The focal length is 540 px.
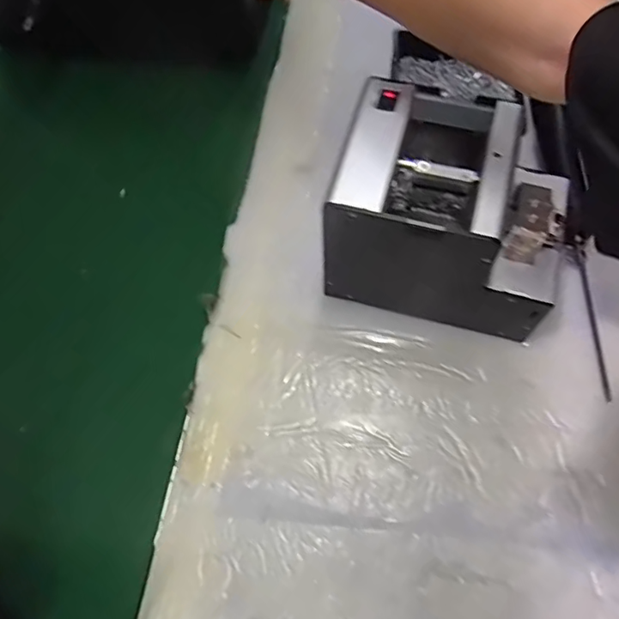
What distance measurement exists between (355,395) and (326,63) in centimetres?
40.6

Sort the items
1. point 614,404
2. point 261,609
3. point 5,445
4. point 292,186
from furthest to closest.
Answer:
point 5,445 → point 292,186 → point 614,404 → point 261,609

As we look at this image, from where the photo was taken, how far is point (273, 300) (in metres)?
0.484

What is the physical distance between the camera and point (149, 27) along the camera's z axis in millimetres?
633

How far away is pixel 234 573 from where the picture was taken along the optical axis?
1.306 feet

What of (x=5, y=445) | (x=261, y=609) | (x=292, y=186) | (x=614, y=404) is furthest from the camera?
(x=5, y=445)

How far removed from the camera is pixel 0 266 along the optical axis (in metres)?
0.681

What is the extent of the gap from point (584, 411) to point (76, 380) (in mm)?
578

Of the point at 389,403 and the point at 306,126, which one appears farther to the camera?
the point at 306,126

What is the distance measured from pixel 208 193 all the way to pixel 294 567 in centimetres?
48.9

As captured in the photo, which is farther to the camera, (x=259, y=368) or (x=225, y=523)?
(x=259, y=368)

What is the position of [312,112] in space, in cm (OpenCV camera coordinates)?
(0.4, -23.7, 64.9)

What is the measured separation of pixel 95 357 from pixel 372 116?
49.3 cm

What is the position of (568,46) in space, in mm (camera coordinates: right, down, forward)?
(138, -140, 287)

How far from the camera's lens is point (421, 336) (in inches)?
18.75

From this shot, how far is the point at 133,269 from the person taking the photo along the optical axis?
0.735m

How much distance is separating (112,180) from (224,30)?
0.242 metres

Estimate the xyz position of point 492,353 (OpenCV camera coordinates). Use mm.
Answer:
(159, 38, 468)

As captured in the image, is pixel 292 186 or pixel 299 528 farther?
pixel 292 186

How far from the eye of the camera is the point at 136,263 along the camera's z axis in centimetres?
73.6

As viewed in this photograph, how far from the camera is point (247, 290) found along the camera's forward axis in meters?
0.493

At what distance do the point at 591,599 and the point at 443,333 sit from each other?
223 millimetres

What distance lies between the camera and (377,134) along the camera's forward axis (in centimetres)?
39.0
